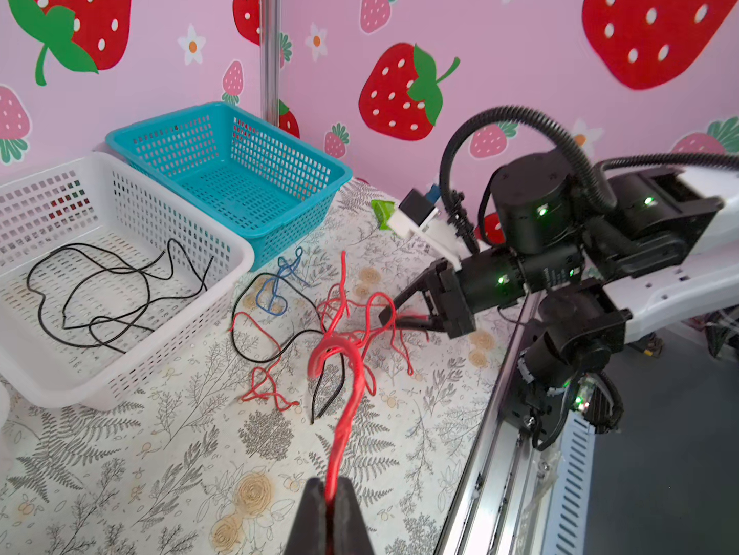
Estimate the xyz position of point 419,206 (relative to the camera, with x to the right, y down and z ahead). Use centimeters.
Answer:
(4.7, -6.5, 35.3)

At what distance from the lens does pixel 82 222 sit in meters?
0.494

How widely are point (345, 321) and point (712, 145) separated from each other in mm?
569

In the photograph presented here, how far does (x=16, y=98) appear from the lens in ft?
1.403

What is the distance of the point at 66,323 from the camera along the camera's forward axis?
1.327 feet

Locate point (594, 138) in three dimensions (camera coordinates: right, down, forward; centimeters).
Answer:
(35.8, -20.7, 60.9)

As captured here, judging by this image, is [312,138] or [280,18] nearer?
[280,18]

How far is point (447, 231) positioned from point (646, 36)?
42.8cm

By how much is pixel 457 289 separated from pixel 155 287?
16.35 inches

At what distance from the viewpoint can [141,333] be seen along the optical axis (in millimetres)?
419

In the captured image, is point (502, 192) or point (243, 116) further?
point (243, 116)

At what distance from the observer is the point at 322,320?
19.60 inches

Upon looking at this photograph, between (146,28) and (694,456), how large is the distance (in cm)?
99.0

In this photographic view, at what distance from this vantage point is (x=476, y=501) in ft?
1.271

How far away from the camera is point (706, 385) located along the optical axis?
569 millimetres

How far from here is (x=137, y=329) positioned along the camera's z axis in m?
0.423

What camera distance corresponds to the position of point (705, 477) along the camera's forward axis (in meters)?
0.465

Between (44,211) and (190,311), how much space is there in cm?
30.8

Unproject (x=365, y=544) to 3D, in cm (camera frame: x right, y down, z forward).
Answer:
(-0.1, 5.1, 6.8)

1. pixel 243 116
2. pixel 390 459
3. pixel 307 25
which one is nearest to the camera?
pixel 390 459

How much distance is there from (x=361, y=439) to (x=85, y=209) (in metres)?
0.521

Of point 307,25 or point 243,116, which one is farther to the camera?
point 307,25

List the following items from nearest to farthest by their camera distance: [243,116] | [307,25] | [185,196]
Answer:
[185,196]
[243,116]
[307,25]
